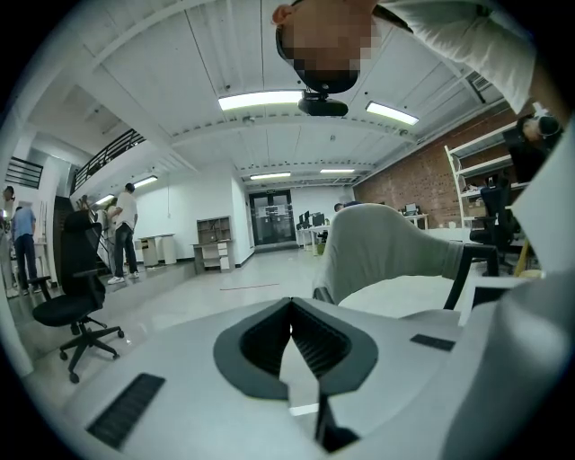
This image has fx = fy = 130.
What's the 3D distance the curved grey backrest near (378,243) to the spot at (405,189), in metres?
4.499 metres
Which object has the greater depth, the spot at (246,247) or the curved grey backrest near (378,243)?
The spot at (246,247)
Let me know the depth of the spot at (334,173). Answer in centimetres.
447.1 centimetres
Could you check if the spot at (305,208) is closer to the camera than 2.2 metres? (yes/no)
No
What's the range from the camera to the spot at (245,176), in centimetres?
417.4 centimetres
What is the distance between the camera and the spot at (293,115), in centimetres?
209.7 centimetres
